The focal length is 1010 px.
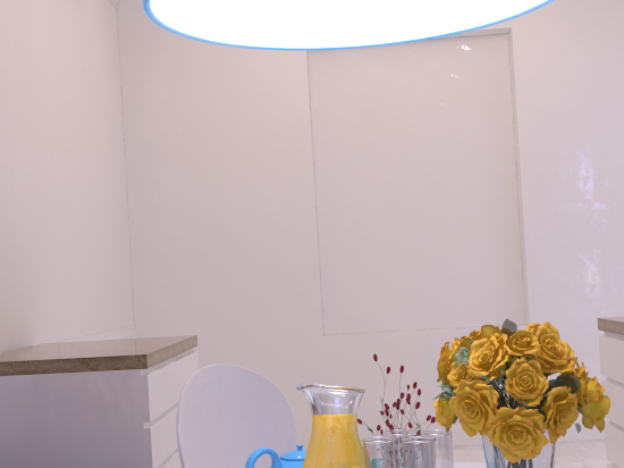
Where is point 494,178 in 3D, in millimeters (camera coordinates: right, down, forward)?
(1110, -334, 6229)

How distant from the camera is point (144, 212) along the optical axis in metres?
6.16

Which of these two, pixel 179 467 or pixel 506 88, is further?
pixel 506 88

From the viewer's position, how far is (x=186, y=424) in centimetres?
240

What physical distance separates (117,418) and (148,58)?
353 cm

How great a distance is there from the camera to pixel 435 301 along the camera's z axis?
621 centimetres

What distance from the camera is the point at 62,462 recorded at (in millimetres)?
3110

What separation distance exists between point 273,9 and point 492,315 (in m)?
4.84

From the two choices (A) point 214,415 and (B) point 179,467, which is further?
(B) point 179,467

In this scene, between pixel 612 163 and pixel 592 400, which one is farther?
pixel 612 163

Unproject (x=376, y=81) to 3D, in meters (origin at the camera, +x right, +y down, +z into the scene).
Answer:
(0.39, -0.94, 6.28)

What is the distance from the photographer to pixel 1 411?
3125mm

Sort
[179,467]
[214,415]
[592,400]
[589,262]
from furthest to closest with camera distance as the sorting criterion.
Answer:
[589,262] → [179,467] → [214,415] → [592,400]

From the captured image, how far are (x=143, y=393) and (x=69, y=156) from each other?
2129mm

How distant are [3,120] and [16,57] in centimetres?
36

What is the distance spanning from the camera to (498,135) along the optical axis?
624cm

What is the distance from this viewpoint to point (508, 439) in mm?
1341

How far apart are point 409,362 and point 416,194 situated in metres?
1.03

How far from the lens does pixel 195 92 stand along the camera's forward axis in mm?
6184

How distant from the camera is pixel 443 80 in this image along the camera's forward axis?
6.27 meters

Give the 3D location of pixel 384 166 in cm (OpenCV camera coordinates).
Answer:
(44, -42, 626)

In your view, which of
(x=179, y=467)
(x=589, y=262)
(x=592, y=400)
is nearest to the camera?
(x=592, y=400)

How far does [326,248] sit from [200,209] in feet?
2.67
